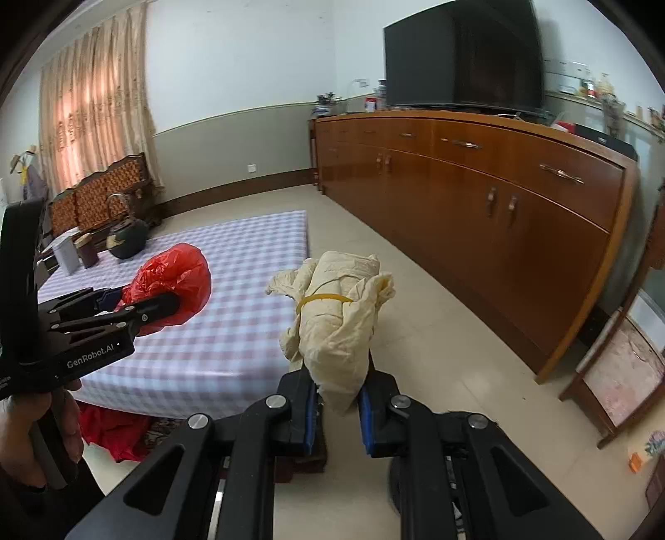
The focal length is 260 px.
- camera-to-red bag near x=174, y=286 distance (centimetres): 16
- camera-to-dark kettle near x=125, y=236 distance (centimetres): 51
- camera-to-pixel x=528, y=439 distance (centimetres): 48
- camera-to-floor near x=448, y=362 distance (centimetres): 77
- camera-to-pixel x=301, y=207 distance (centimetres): 209
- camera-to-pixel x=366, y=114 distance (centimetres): 122
